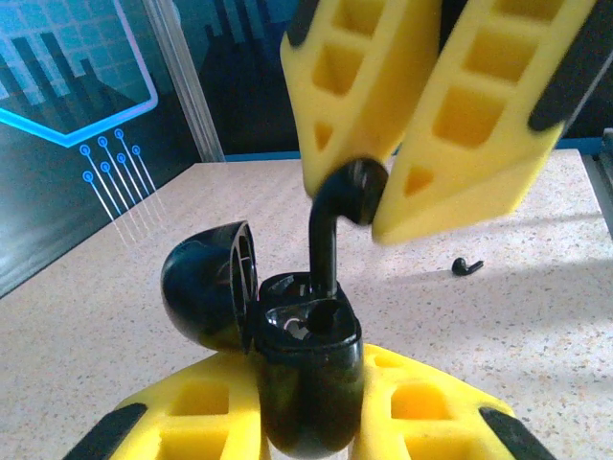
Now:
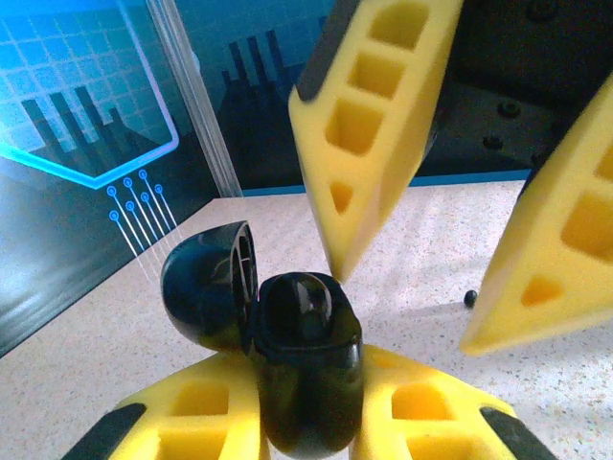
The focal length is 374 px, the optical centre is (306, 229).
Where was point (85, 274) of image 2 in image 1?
[57, 237]
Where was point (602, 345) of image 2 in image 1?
[588, 313]
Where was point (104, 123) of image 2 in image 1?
[76, 75]
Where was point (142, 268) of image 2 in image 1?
[118, 233]
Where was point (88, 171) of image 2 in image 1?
[58, 127]
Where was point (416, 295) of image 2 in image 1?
[403, 263]
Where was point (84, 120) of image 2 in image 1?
[53, 70]
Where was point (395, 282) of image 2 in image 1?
[381, 249]
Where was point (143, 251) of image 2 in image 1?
[119, 215]
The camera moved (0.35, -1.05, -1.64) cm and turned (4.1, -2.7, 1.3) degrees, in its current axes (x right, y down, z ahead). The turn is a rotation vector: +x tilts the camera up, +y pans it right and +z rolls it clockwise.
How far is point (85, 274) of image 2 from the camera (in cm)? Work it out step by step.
Match in image 1: (57, 237)
Lens distortion: small
With the camera's turn undone = (57, 237) rotated by (-4.1, 2.7, -1.3) degrees = (81, 269)
Parallax in y = 269 − 274 = -5 px, too small to triangulate
Depth ≈ 60.7 cm
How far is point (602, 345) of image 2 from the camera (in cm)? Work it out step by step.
Match in image 1: (588, 313)
Lens distortion: small
With the camera's turn undone = (588, 313) rotated by (-4.1, 2.7, -1.3) degrees = (625, 338)
Parallax in x = 625 − 602 = 23 px
Pixels from centre = 625 − 306 = 319 px
Depth = (focal length × move right − pixels from centre × move ahead) / parallax = (374 × 0.35 − 319 × (-1.64)) / 23 = (130.9 − (-523.16)) / 23 = 654.06 / 23 = 28.4 cm
